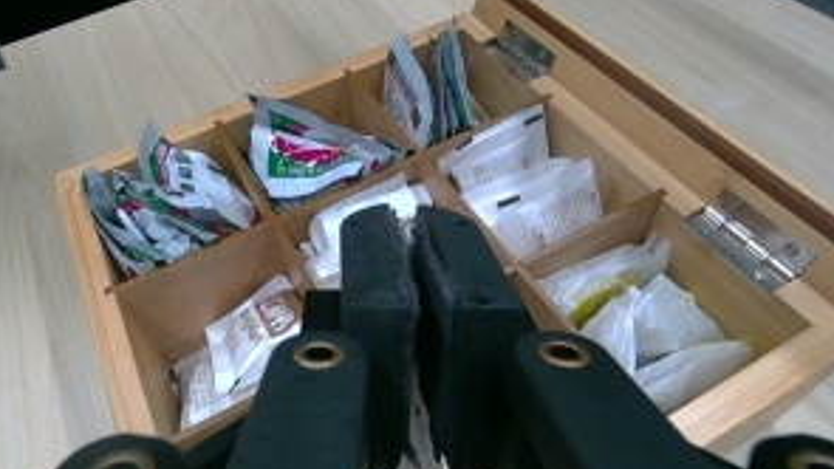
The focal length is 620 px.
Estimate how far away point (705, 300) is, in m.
0.239
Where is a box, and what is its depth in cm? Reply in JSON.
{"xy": [807, 272], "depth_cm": 21.1}
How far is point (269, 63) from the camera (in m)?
0.445
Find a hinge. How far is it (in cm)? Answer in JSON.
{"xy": [764, 250], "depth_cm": 22.1}
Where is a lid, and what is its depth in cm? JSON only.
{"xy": [809, 105], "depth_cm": 36.7}
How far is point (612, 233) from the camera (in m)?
0.240
